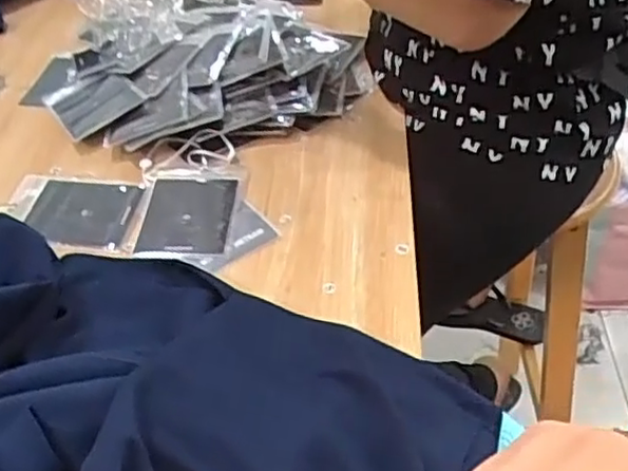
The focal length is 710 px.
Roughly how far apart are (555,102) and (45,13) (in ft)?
2.100

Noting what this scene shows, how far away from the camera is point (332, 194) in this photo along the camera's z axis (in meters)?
0.659

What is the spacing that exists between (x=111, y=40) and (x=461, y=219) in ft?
1.467

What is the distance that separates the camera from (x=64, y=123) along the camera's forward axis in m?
0.757

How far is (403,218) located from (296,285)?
0.417ft

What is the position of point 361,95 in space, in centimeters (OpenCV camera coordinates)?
(5.1, -15.2, 77.7)

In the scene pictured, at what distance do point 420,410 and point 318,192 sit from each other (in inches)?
10.09

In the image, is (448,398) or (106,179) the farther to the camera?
(106,179)

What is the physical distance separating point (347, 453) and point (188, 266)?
22.4 centimetres

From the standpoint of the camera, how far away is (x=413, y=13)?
554 millimetres

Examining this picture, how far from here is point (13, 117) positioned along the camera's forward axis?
77.2cm

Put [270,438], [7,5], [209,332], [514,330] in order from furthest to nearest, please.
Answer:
[514,330], [7,5], [209,332], [270,438]

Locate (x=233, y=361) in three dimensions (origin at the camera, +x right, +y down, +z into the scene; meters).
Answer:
(-0.051, 0.081, 0.448)

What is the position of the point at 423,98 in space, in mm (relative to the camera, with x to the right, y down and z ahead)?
(108, -135, 709)

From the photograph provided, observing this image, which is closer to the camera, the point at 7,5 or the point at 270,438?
the point at 270,438

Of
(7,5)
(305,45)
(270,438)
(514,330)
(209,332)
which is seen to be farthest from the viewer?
(514,330)

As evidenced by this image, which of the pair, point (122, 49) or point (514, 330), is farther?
point (514, 330)

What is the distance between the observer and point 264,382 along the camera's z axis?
0.439 meters

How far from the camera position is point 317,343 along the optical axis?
0.497 metres

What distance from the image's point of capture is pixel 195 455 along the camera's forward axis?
0.373 meters

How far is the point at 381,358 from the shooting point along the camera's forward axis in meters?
0.497

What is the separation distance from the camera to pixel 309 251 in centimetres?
60.9

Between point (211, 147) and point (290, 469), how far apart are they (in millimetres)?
387
